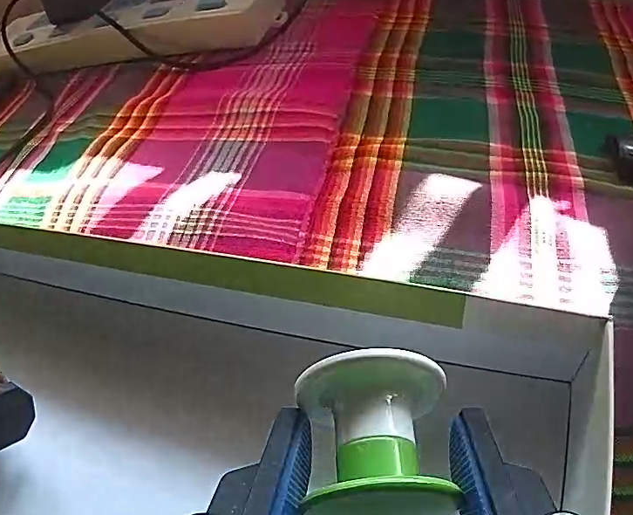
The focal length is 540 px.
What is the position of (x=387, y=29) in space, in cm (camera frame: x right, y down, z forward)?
(4.0, -13.9, 30.5)

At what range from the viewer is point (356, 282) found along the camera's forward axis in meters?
0.135

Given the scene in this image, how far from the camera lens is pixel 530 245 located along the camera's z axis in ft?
0.591

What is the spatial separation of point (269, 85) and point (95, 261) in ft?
0.481

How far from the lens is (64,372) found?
0.171m

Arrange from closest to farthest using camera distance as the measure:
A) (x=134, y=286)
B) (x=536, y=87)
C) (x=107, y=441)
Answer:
(x=107, y=441)
(x=134, y=286)
(x=536, y=87)

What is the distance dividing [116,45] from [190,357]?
249 mm

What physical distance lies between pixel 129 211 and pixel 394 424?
15.7cm

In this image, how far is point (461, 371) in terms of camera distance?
0.148 meters

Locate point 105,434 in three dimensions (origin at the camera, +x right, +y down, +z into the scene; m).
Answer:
(-0.068, 0.054, 0.154)

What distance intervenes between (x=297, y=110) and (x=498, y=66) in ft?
0.364

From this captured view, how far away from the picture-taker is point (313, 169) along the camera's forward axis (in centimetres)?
22.2

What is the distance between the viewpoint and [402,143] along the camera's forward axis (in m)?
0.225

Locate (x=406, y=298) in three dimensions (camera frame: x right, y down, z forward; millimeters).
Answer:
(23, 10, 134)

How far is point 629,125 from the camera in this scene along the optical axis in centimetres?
22.3

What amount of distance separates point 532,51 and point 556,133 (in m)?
0.081

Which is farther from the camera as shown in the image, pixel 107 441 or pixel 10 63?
pixel 10 63

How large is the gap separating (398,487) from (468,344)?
0.060 meters

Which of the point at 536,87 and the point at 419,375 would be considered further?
the point at 536,87

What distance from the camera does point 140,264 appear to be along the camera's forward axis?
16.2cm

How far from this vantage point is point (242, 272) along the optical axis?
0.486ft

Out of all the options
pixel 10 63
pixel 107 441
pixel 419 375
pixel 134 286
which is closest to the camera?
pixel 419 375

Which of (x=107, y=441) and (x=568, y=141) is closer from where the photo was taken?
(x=107, y=441)
